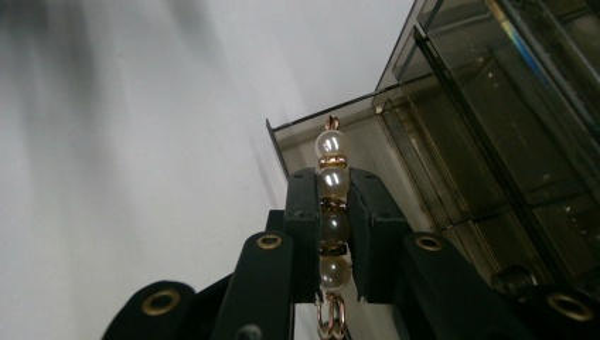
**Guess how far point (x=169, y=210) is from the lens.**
about 16.9 centimeters

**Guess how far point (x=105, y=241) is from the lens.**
about 16.5 centimeters

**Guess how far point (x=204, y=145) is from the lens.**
about 18.0 centimeters

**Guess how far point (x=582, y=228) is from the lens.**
about 8.3 centimeters

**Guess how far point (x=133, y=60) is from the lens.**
about 19.8 centimeters

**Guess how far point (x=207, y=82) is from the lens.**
about 19.3 centimeters

